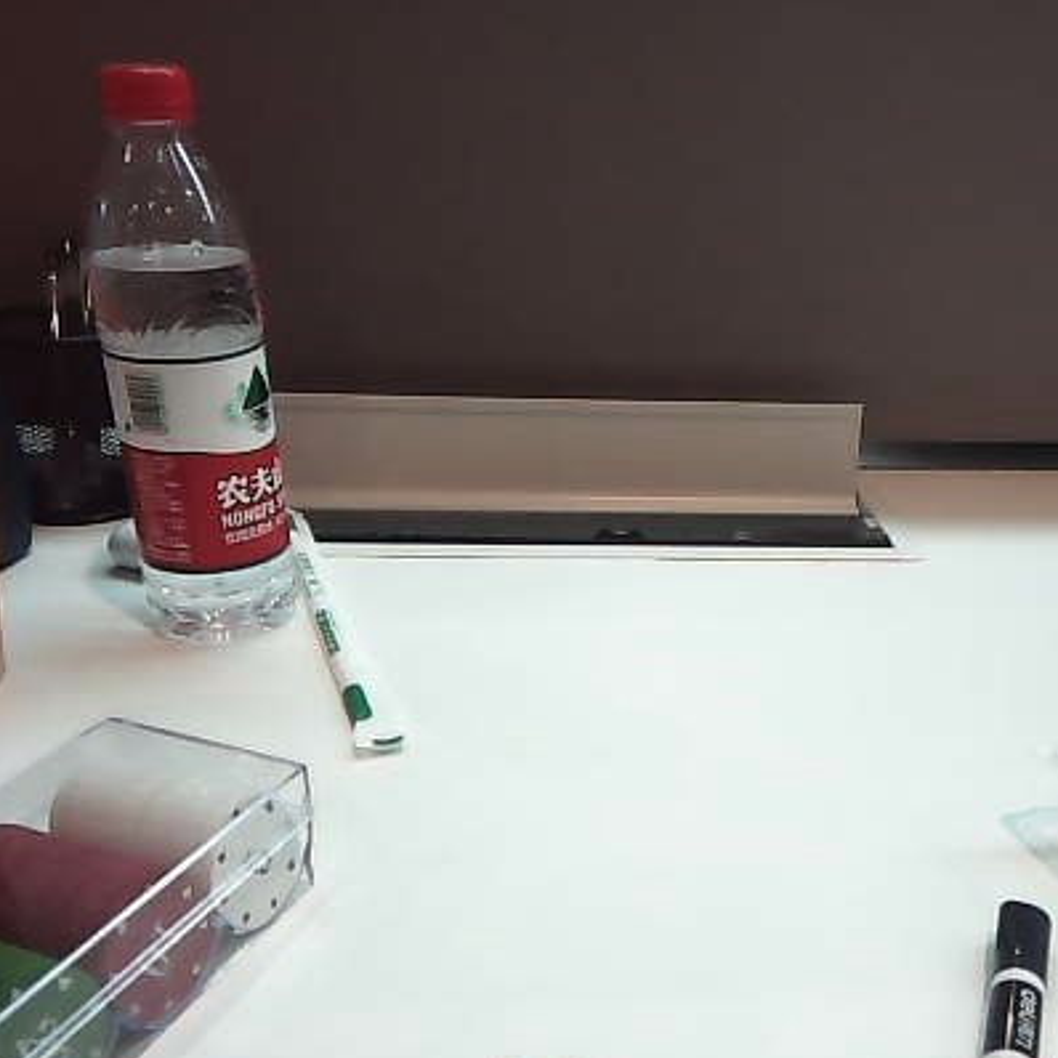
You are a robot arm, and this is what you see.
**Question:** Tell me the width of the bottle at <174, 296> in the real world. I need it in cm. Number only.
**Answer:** 6.2

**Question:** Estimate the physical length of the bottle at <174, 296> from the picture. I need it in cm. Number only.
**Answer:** 22.9

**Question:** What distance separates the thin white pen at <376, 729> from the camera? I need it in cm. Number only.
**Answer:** 46.1

